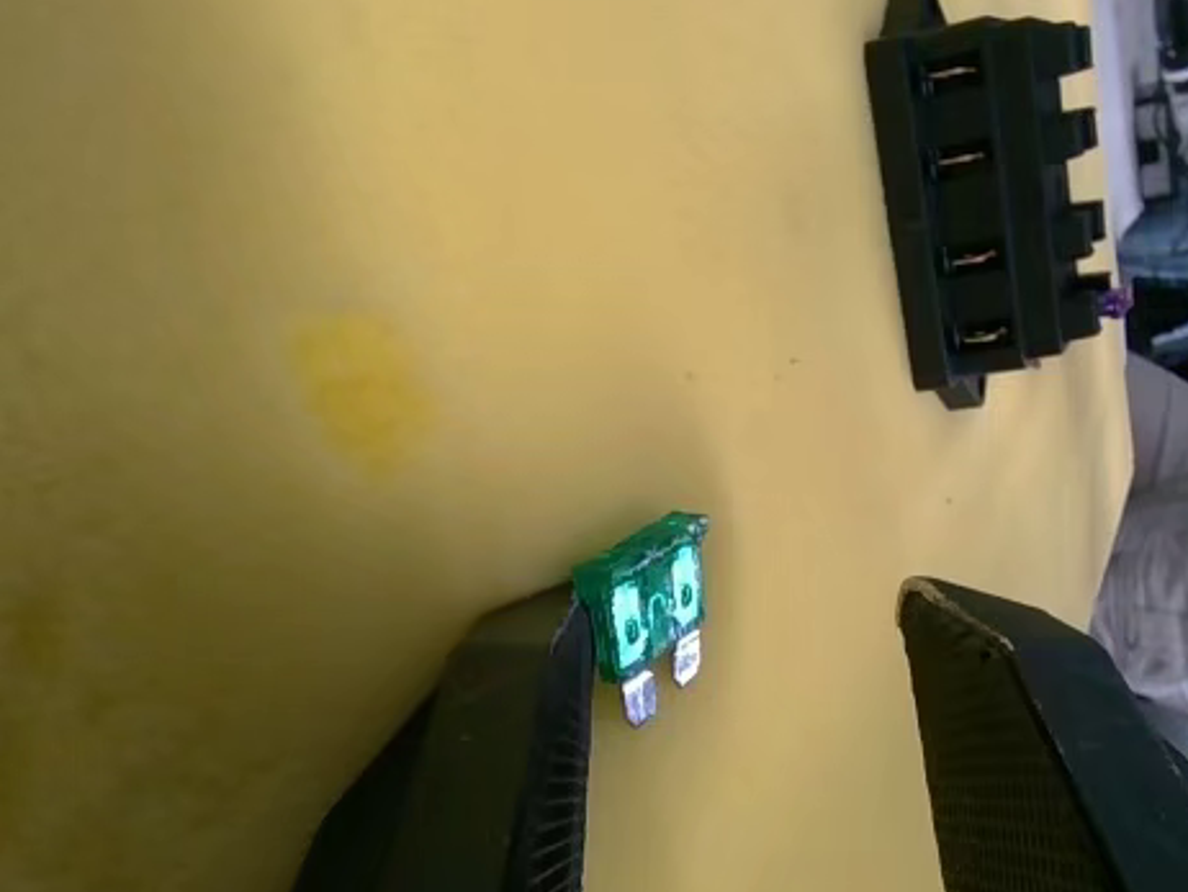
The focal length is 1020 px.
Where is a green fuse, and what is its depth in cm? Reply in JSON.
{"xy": [641, 587], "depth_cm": 9.4}
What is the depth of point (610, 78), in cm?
10.4
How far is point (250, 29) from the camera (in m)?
0.069
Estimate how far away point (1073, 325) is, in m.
0.191
